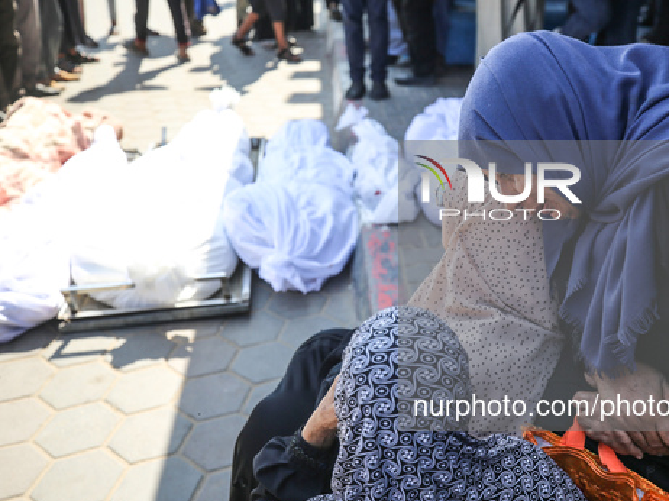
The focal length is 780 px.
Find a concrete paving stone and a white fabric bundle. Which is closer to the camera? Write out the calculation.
Concrete paving stone: pixel (77, 482), depth: about 181.9 cm
White fabric bundle: pixel (165, 217), depth: about 229.5 cm
Comparison: 181.9 < 229.5
Closer: concrete paving stone
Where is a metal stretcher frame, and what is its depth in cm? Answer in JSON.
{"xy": [178, 312], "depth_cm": 226.1}
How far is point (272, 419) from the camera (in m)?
1.458
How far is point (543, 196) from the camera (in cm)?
133.3
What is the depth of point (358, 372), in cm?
118.4
